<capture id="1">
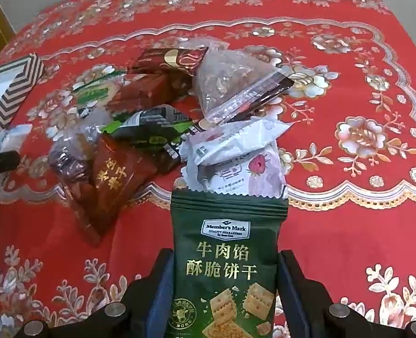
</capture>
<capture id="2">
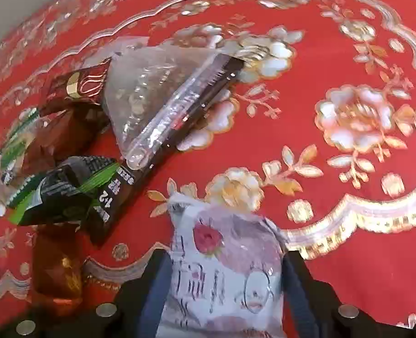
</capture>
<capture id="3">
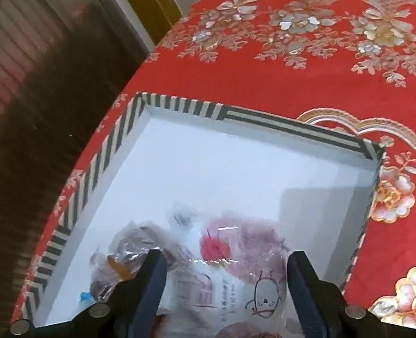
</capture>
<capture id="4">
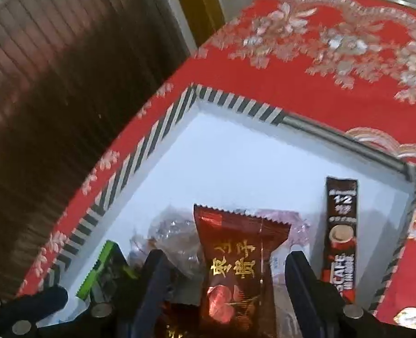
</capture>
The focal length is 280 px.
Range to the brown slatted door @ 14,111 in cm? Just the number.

36.7

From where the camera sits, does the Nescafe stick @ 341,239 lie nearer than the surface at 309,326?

no

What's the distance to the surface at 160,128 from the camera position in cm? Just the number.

25.9

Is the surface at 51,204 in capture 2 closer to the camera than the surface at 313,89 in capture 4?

yes

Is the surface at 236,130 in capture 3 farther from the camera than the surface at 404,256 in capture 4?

yes

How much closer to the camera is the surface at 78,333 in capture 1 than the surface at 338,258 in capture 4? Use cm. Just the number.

9.2

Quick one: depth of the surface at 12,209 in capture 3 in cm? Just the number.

41.7

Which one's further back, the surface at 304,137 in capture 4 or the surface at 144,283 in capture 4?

surface at 304,137 in capture 4

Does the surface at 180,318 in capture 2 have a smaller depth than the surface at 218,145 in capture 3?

yes

